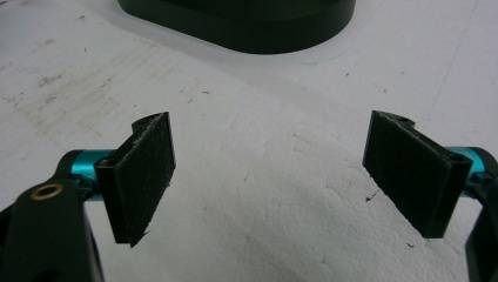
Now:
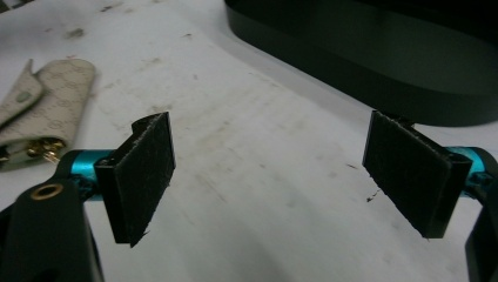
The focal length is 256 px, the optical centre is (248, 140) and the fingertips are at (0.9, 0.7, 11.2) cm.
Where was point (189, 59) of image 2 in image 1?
[81, 36]
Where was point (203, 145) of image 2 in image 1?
[87, 100]
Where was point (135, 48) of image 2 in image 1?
[29, 34]
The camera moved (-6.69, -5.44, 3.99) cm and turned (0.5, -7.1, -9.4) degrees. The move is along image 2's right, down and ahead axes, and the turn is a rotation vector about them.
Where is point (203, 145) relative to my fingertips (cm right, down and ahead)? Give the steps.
In image 1: (87, 100)
Lens distortion: small
Without the rotation = (87, 100) rotated by (-0.5, 7.1, 9.4) degrees = (136, 83)
Shift in x = 136 − 203 = -67 px
Pixels from centre = 136 − 248 = -112 px
Depth = (focal length × move right − pixels from centre × move ahead) ÷ shift = (256 × (-6.69) − (-112) × 3.99) ÷ (-67) = (-1712.64 − (-446.88)) ÷ (-67) = -1265.76 ÷ (-67) = 18.9 cm
Right of the camera = (x − centre x) × depth ÷ focal length = (203 − 248) × 18.9 ÷ 256 = -3.3 cm
Down from the camera = (y − centre y) × depth ÷ focal length = (145 − 140) × 18.9 ÷ 256 = 0.4 cm
Offset = (right, down, depth) − fingertips = (-3.3, 0.4, 18.9) − (0.9, 0.7, 11.2) = (-4.2, -0.3, 7.7) cm
Between the fingers? no
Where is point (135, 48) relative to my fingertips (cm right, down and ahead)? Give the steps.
In image 1: (29, 34)
Lens distortion: small
Without the rotation = (29, 34) rotated by (-0.5, 7.1, 9.4) degrees = (97, 17)
Shift in x = 97 − 135 = -38 px
Pixels from centre = 97 − 248 = -151 px
Depth = (focal length × move right − pixels from centre × move ahead) ÷ shift = (256 × (-6.69) − (-151) × 3.99) ÷ (-38) = (-1712.64 − (-602.49)) ÷ (-38) = -1110.15 ÷ (-38) = 29.2 cm
Right of the camera ≈ -13.0 cm
Down from the camera ≈ -10.6 cm
Offset = (right, down, depth) − fingertips = (-13.0, -10.6, 29.2) − (0.9, 0.7, 11.2) = (-13.9, -11.3, 18.0) cm
Between the fingers? no
